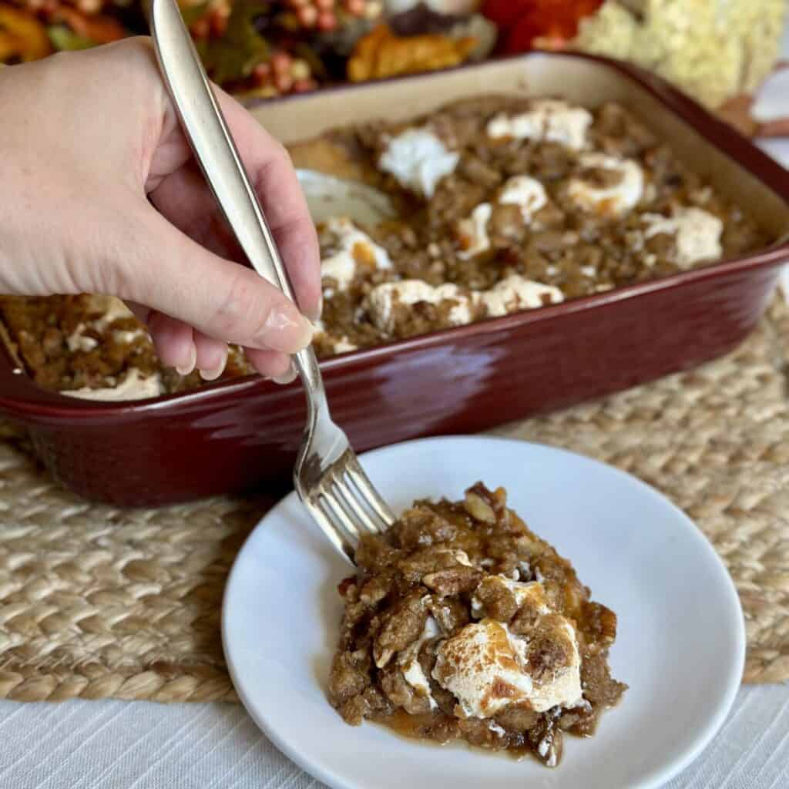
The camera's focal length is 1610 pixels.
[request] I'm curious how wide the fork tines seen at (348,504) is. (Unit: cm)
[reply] Best guess: 2.3 cm.
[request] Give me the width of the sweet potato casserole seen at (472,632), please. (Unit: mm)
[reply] About 88 mm.
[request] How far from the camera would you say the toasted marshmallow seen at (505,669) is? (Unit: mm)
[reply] It's about 465 mm away.
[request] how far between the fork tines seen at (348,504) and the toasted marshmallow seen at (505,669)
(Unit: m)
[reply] It's about 0.091 m.
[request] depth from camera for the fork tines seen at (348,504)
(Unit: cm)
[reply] It's about 52.9 cm away.
